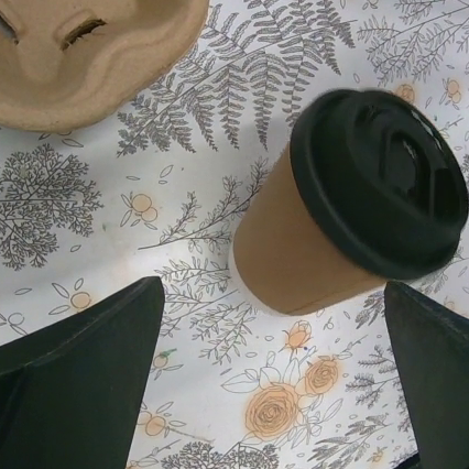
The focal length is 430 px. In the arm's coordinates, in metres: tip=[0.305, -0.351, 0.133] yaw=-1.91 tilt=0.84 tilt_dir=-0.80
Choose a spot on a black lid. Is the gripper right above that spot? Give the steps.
Black lid: pixel (379, 177)
Where the gripper would land: (190, 242)
Gap right in the picture ≈ 0.039 m
Gap up in the picture ≈ 0.038 m
Picture right, in the arm's axes = (cos(yaw), sin(yaw)) = (cos(-1.91), sin(-1.91)) = (-0.333, -0.943)
Picture up, in the arm's axes = (-sin(yaw), cos(yaw)) = (0.943, -0.333)
Move = gap right · picture right + gap up · picture up = 0.039 · (-0.333, -0.943) + 0.038 · (0.943, -0.333) = (0.023, -0.049) m
New position = tip + move = (0.305, -0.351) + (0.023, -0.049) = (0.328, -0.400) m
Length of the move = √(0.023² + (-0.049)²) = 0.054 m
Lined up (within 0.02 m)? 0.054 ≥ 0.02, so no
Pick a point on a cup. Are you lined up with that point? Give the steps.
Cup: pixel (359, 208)
Where the gripper would land: (190, 242)
Gap right in the picture ≈ 0.033 m
Gap up in the picture ≈ 0.027 m
Picture right, in the arm's axes = (cos(yaw), sin(yaw)) = (cos(-1.91), sin(-1.91)) = (-0.333, -0.943)
Picture up, in the arm's axes = (-sin(yaw), cos(yaw)) = (0.943, -0.333)
Move = gap right · picture right + gap up · picture up = 0.033 · (-0.333, -0.943) + 0.027 · (0.943, -0.333) = (0.014, -0.040) m
New position = tip + move = (0.305, -0.351) + (0.014, -0.040) = (0.319, -0.391) m
Length of the move = √(0.014² + (-0.040)²) = 0.042 m
Lined up (within 0.02 m)? 0.042 ≥ 0.02, so no
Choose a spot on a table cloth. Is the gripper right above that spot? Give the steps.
Table cloth: pixel (264, 406)
Where the gripper would land: (190, 242)
Gap right in the picture ≈ 0.047 m
Gap up in the picture ≈ -0.115 m
Picture right, in the arm's axes = (cos(yaw), sin(yaw)) = (cos(-1.91), sin(-1.91)) = (-0.333, -0.943)
Picture up, in the arm's axes = (-sin(yaw), cos(yaw)) = (0.943, -0.333)
Move = gap right · picture right + gap up · picture up = 0.047 · (-0.333, -0.943) + (-0.115) · (0.943, -0.333) = (-0.124, -0.006) m
New position = tip + move = (0.305, -0.351) + (-0.124, -0.006) = (0.181, -0.357) m
Length of the move = √((-0.124)² + (-0.006)²) = 0.124 m
Lined up (within 0.02 m)? 0.124 ≥ 0.02, so no
